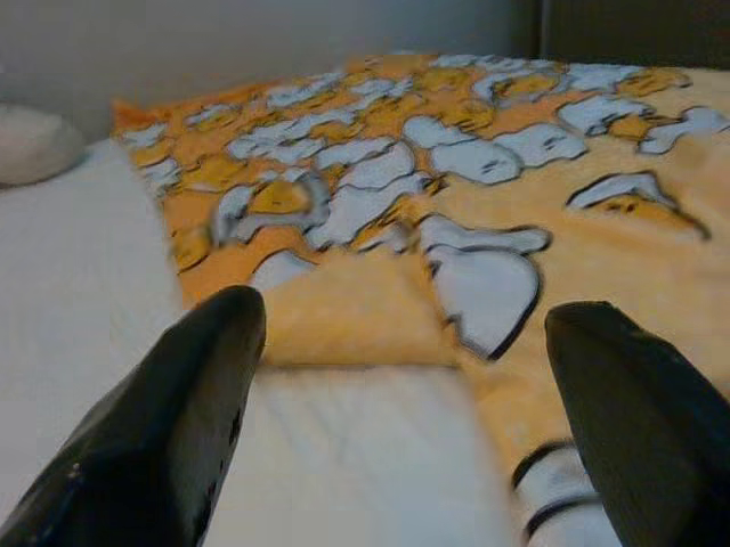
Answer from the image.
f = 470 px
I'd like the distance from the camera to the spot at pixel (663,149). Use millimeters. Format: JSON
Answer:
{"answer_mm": 539}
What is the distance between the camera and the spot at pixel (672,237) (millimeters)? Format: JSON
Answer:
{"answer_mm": 365}
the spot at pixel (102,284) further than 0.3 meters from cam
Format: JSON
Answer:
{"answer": true}
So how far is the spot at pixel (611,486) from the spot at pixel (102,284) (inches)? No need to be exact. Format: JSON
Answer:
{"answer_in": 23}
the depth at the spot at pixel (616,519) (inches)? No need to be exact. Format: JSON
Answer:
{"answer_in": 3}
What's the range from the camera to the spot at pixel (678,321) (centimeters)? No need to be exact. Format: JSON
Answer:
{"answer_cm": 31}
